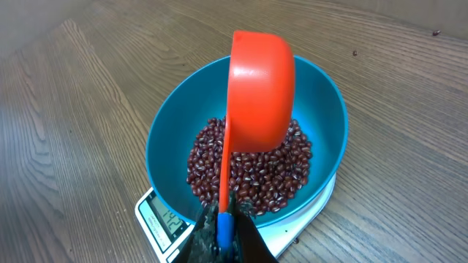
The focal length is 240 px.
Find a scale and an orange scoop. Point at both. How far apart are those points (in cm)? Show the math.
Scale: pixel (168, 230), depth ≈ 25.7 cm
Orange scoop: pixel (260, 83), depth ≈ 9.7 cm
Difference in the image plane ≈ 15.1 cm
Depth difference = 25.7 − 9.7 = 16.0 cm
Straight-line distance = √(difference in the image plane² + depth difference²) = √(15.1² + 16.0²) = 22.0 cm
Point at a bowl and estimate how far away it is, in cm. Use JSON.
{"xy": [194, 103], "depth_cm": 25.7}
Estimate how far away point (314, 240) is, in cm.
22.4
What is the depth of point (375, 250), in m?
0.206
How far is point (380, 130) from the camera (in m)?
0.261
